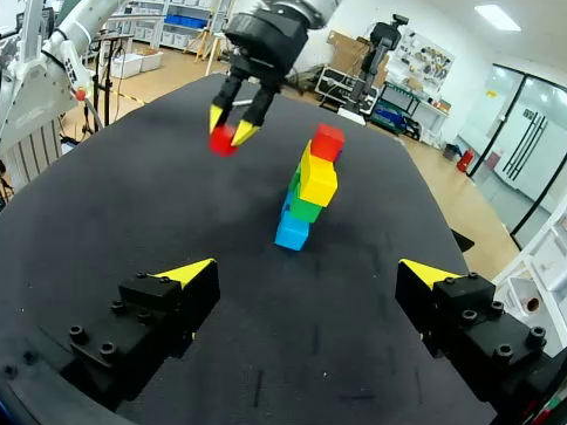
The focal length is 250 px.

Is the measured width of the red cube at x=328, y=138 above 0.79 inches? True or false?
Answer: True
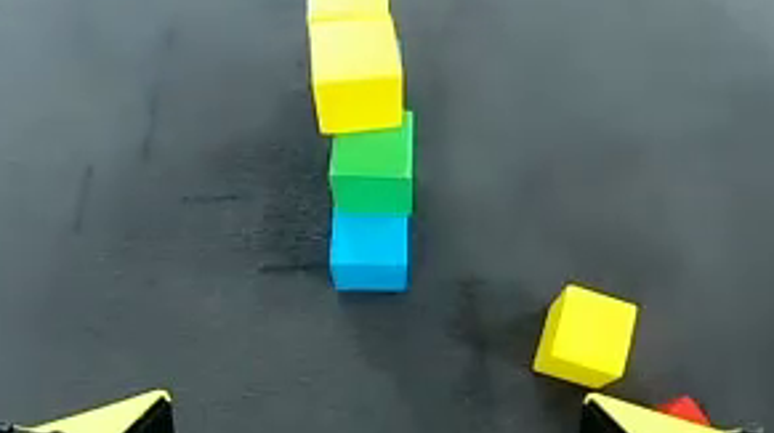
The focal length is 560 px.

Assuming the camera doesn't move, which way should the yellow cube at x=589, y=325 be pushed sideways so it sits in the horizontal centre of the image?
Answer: left
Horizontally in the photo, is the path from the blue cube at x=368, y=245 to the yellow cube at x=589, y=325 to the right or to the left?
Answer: right
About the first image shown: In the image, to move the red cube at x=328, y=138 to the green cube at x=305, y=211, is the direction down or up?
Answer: down
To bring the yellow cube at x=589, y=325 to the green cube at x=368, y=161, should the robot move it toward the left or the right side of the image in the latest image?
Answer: left
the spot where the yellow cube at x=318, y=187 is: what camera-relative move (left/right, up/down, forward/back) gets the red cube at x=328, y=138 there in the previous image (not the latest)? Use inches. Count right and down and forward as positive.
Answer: (-0.5, 2.1, -1.1)
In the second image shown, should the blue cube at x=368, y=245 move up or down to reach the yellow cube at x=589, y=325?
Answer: down
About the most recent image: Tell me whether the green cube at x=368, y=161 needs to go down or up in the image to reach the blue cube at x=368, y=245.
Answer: down
